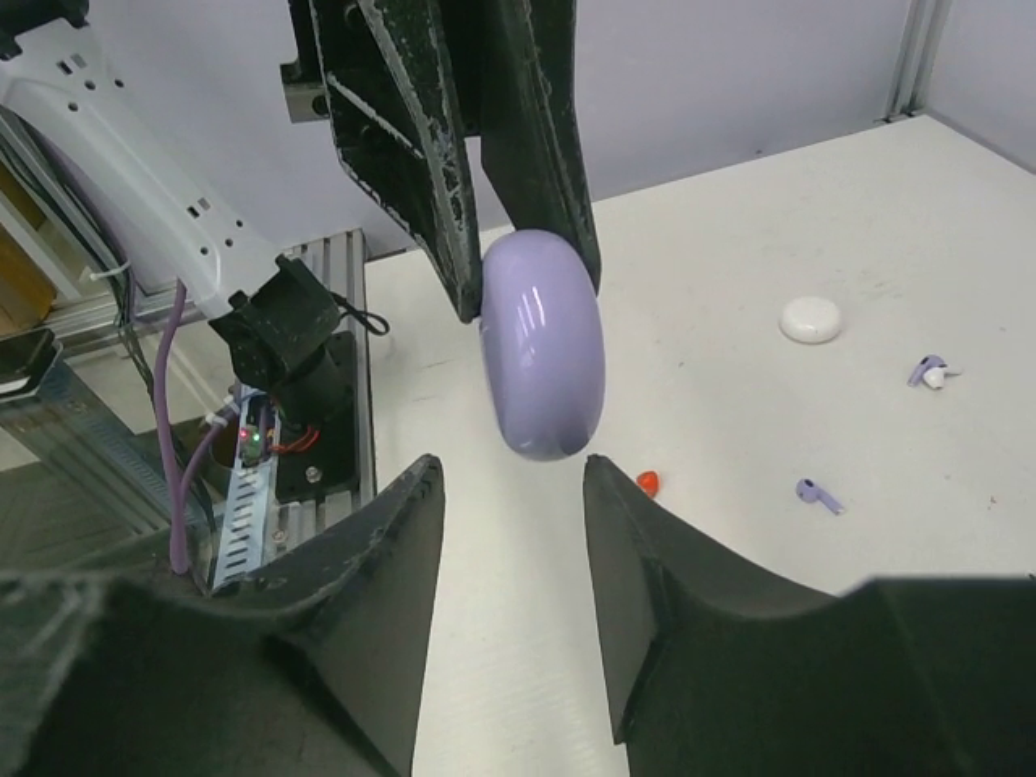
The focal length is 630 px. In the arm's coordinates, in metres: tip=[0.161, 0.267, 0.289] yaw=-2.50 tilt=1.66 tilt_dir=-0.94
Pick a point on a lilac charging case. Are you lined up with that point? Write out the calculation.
Lilac charging case: at (541, 332)
Going straight down, the gripper lands at: (514, 467)
Offset right in the image ≈ 0.013 m
Offset up in the image ≈ -0.005 m, ignoring height (the point only appears above the landing spot because of the viewpoint)
Image right, in the arm's axes = (cos(yaw), sin(yaw)) = (cos(-2.50), sin(-2.50)) = (-0.801, -0.598)
Image up, in the arm's axes = (-sin(yaw), cos(yaw)) = (0.598, -0.801)
Move = offset right * image right + offset up * image up = 0.013 * (-0.801, -0.598) + (-0.005) * (0.598, -0.801) = (-0.013, -0.004) m
Target = tip + move = (0.161, 0.267) + (-0.013, -0.004) = (0.148, 0.263) m
Distance to move = sqrt((-0.013)^2 + (-0.004)^2) = 0.014 m
Lined up (within 0.02 m)? 0.014 < 0.02, so yes
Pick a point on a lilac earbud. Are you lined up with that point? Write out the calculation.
Lilac earbud: at (806, 489)
Going straight down, the gripper lands at: (514, 467)
Offset right in the image ≈ 0.153 m
Offset up in the image ≈ 0.159 m, ignoring height (the point only appears below the landing spot because of the viewpoint)
Image right, in the arm's axes = (cos(yaw), sin(yaw)) = (cos(-2.50), sin(-2.50)) = (-0.801, -0.598)
Image up, in the arm's axes = (-sin(yaw), cos(yaw)) = (0.598, -0.801)
Move = offset right * image right + offset up * image up = 0.153 * (-0.801, -0.598) + 0.159 * (0.598, -0.801) = (-0.027, -0.219) m
Target = tip + move = (0.161, 0.267) + (-0.027, -0.219) = (0.134, 0.048) m
Distance to move = sqrt((-0.027)^2 + (-0.219)^2) = 0.221 m
Lined up (within 0.02 m)? 0.221 >= 0.02, so no
